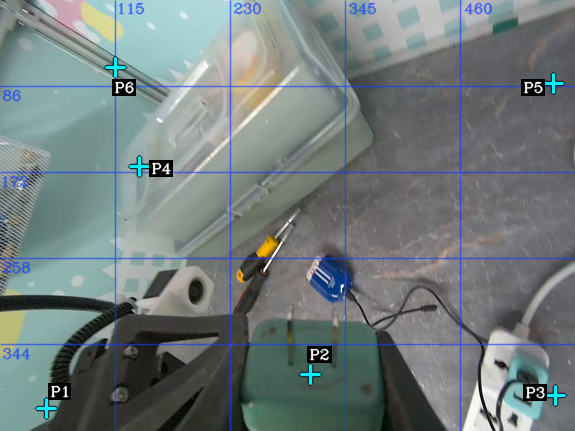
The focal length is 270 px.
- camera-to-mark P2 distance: 80 mm
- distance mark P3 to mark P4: 623 mm
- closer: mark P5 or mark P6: Mark P5
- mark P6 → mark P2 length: 779 mm
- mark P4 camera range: 478 mm
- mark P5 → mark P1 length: 989 mm
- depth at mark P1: 577 mm
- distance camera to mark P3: 260 mm
